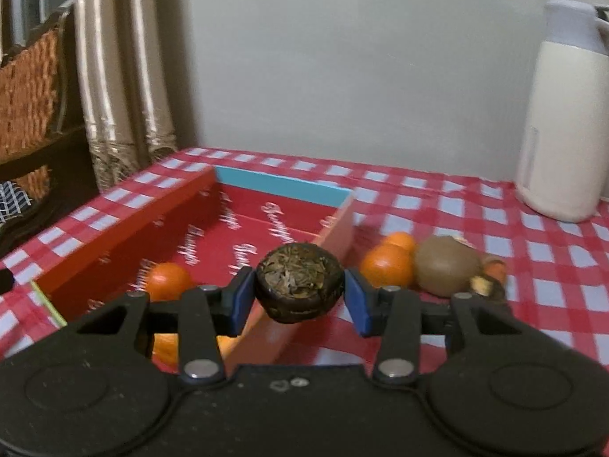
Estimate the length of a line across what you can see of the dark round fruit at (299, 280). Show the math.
Physical size ≈ 3.3 cm
Edge pixels: (299, 242), (299, 322)
Size in the image = 322 − 242 = 80 px
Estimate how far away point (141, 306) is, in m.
0.08
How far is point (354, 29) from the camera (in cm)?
46.1
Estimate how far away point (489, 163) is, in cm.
45.2
